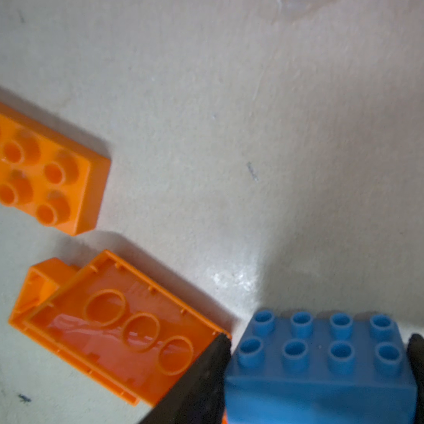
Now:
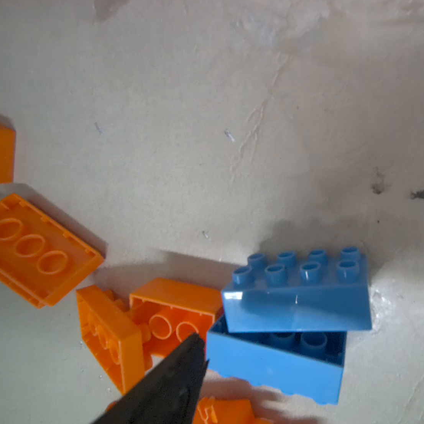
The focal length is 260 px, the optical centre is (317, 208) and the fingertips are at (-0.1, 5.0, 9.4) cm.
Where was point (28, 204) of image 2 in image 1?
[127, 267]
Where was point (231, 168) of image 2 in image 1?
out of view
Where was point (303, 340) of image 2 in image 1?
out of view
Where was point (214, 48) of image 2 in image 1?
out of view
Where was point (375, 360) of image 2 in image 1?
out of view
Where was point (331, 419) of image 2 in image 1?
out of view
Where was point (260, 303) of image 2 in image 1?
out of view
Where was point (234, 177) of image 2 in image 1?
out of view
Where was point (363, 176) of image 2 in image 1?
out of view
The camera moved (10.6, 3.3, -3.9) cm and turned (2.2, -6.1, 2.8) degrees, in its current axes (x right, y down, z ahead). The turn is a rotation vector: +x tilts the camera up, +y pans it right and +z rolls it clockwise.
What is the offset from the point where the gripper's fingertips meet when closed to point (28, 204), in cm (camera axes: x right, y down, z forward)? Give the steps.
Same point in image 1: (127, 267)
Lens distortion: small
With the camera's turn undone = (127, 267) rotated by (-2.2, 6.1, -2.8) degrees = (168, 281)
Parallax in x = 168 - 28 = 140 px
Pixels from centre = 168 - 317 = -149 px
Depth = (focal length × move right - pixels from centre × move ahead) / parallax = (260 × 10.6 - (-149) × (-3.9)) / 140 = (2756 - 581.1) / 140 = 2174.9 / 140 = 15.5 cm
Right of the camera = (x - centre x) × depth / focal length = (28 - 317) × 15.5 / 260 = -17.2 cm
Down from the camera = (y - centre y) × depth / focal length = (204 - 208) × 15.5 / 260 = -0.2 cm
From the fingertips = (right, down, depth) - fingertips = (-17.2, -0.2, 15.5) - (-0.1, 5.0, 9.4) = (-17.1, -5.2, 6.1) cm
If I closed now, would that point be between the fingertips? no
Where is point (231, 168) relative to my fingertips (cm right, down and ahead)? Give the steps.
Same point in image 1: out of view, so can't triangulate
Estimated depth ≈ 13.5 cm
Right of the camera = (x - centre x) × depth / focal length = (231 - 317) × 13.5 / 260 = -4.5 cm
Down from the camera = (y - centre y) × depth / focal length = (168 - 208) × 13.5 / 260 = -2.1 cm
From the fingertips = (right, down, depth) - fingertips = (-4.5, -2.1, 13.5) - (-0.1, 5.0, 9.4) = (-4.4, -7.1, 4.1) cm
If I closed now, would that point be between the fingertips? no
